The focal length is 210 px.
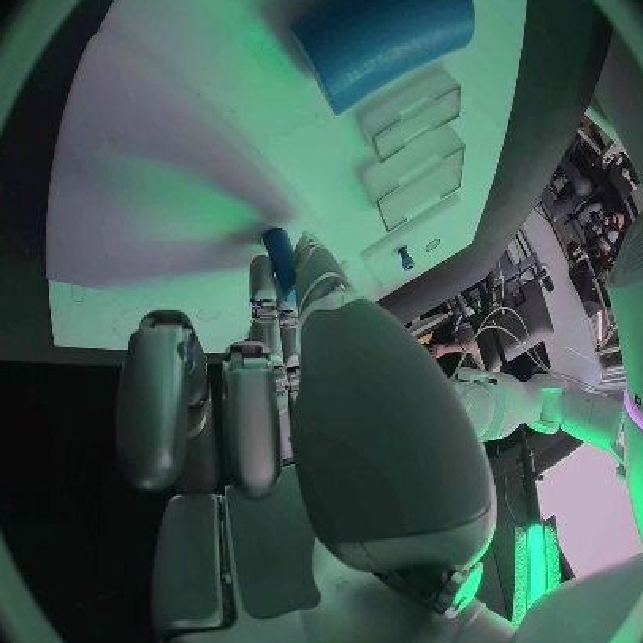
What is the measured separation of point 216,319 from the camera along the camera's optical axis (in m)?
0.21

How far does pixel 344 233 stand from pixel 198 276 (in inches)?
4.75

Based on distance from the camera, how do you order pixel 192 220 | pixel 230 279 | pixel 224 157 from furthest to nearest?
pixel 230 279
pixel 192 220
pixel 224 157

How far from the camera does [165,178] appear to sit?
0.08m

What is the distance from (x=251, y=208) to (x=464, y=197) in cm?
20.5

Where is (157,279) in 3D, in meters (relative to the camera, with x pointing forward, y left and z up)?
(0.131, 0.121, 0.026)

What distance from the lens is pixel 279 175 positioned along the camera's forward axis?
0.11 meters

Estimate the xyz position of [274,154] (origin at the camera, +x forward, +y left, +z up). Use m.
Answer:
(0.097, 0.025, 0.069)

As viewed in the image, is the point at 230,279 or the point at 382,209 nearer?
the point at 382,209

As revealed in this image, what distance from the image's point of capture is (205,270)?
0.15 meters

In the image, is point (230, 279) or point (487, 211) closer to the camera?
point (230, 279)

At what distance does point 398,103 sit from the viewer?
8.6 cm

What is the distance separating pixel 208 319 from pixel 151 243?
10.6cm

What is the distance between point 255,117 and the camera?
7.8cm

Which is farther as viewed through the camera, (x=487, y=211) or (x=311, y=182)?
(x=487, y=211)

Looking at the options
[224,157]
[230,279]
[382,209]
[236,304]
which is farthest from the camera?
[236,304]

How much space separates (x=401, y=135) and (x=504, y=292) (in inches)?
64.96

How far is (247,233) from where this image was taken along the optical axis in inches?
5.39

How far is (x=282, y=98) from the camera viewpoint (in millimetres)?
75

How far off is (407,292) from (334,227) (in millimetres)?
279

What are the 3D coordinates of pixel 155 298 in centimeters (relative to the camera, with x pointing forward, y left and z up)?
(14.5, 13.5, 1.6)

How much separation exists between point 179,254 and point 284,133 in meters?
0.09

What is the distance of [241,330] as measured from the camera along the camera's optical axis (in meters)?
0.26
